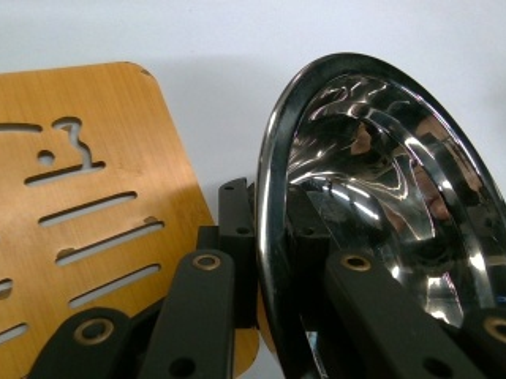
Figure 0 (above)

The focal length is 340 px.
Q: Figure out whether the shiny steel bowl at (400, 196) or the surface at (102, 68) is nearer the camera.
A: surface at (102, 68)
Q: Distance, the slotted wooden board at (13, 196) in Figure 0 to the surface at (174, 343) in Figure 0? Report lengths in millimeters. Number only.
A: 96
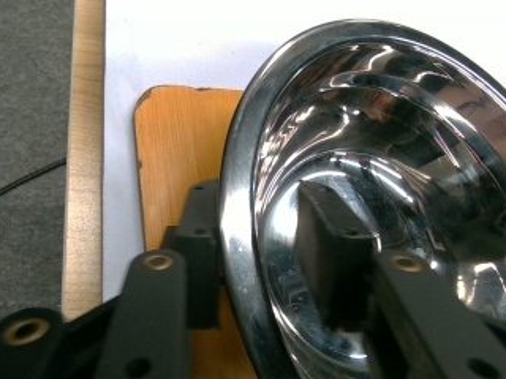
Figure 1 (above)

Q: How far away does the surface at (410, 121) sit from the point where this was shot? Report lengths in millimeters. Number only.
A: 133
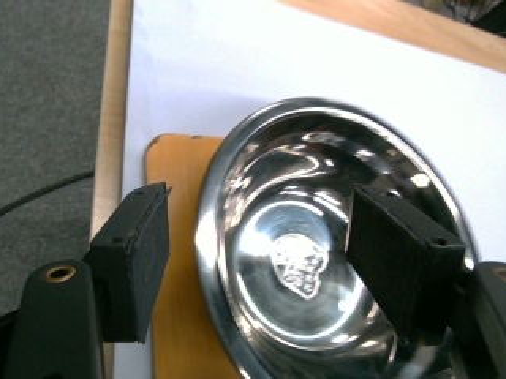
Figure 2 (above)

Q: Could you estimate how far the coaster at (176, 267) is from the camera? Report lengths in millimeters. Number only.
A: 154
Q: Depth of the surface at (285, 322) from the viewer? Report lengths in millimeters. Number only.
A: 165
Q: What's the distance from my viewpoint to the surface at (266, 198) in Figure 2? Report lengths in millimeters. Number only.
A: 180
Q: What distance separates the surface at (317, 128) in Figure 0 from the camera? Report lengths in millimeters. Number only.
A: 159
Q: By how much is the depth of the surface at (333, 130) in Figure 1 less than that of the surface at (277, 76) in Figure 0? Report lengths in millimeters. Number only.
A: 74
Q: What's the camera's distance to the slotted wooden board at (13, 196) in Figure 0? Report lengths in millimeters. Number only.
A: 112
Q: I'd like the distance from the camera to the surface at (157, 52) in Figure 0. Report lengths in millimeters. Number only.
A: 162
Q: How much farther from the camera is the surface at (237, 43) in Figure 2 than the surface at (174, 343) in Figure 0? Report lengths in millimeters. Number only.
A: 174
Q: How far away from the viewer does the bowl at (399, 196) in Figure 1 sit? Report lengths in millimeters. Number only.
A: 141
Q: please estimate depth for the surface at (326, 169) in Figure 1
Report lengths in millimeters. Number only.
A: 131
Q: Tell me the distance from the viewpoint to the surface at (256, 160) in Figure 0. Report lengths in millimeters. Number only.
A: 176
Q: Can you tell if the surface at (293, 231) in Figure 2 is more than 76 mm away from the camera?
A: yes
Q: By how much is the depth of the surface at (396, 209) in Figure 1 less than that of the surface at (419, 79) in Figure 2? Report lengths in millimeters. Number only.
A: 158
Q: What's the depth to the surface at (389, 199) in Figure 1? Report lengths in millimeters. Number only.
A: 140
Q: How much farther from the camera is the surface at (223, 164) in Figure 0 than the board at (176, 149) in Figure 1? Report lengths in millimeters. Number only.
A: 45
